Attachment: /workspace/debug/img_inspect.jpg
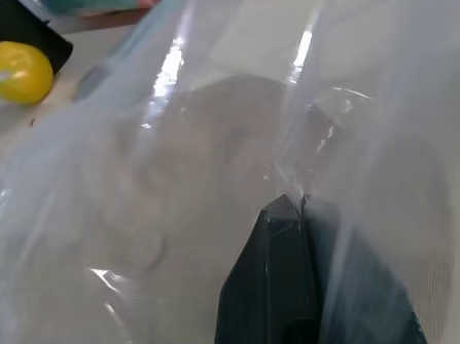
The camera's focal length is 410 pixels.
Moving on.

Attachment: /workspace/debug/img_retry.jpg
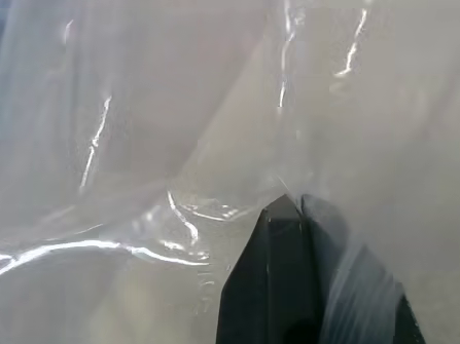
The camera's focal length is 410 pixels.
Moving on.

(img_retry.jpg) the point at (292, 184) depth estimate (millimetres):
107
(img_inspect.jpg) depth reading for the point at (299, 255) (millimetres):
69
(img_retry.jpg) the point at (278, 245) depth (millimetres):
73
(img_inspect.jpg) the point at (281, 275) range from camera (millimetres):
65
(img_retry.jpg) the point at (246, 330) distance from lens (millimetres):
60
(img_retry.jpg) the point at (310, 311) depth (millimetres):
60
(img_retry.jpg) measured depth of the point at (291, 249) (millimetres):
71
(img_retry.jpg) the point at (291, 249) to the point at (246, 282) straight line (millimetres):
10
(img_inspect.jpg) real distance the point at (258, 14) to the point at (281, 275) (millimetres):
302
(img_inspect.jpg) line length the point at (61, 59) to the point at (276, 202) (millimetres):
474
